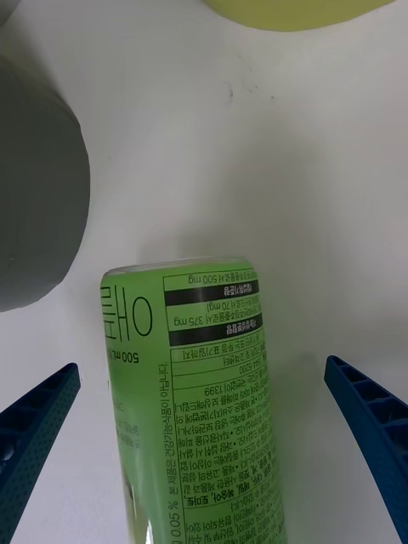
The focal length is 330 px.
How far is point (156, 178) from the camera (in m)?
0.179
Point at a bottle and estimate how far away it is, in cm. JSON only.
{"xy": [199, 400], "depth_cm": 10.7}
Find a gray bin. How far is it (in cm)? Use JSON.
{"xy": [37, 205], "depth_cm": 16.7}
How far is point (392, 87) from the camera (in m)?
0.133
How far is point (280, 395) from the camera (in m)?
0.156
